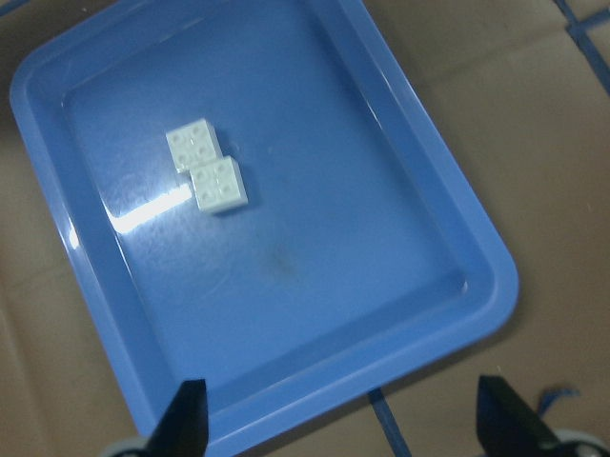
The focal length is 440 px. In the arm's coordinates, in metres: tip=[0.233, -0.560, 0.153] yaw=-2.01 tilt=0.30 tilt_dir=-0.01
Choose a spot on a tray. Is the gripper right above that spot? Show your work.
Tray: at (363, 266)
Going straight down, the gripper lands at: (354, 345)
Error right in the picture ≈ 0.009 m
Error up in the picture ≈ 0.055 m
Picture right, in the arm's axes = (cos(yaw), sin(yaw)) = (cos(-2.01), sin(-2.01)) = (-0.425, -0.905)
Picture up, in the arm's axes = (-sin(yaw), cos(yaw)) = (0.905, -0.425)
Move = error right × picture right + error up × picture up = 0.009 × (-0.425, -0.905) + 0.055 × (0.905, -0.425) = (0.046, -0.032) m
Goal = tip + move = (0.233, -0.560) + (0.046, -0.032) = (0.279, -0.592) m
Distance to move = √(0.046² + (-0.032)²) = 0.056 m
Lined up (within 0.02 m)? 0.056 ≥ 0.02, so no
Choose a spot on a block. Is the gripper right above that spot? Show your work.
Block: at (216, 180)
Going straight down, the gripper lands at: (354, 345)
Error right in the picture ≈ -0.092 m
Error up in the picture ≈ 0.118 m
Picture right, in the arm's axes = (cos(yaw), sin(yaw)) = (cos(-2.01), sin(-2.01)) = (-0.425, -0.905)
Picture up, in the arm's axes = (-sin(yaw), cos(yaw)) = (0.905, -0.425)
Move = error right × picture right + error up × picture up = -0.092 × (-0.425, -0.905) + 0.118 × (0.905, -0.425) = (0.146, 0.033) m
Goal = tip + move = (0.233, -0.560) + (0.146, 0.033) = (0.379, -0.527) m
Distance to move = √(0.146² + 0.033²) = 0.150 m
Lined up (within 0.02 m)? 0.150 ≥ 0.02, so no
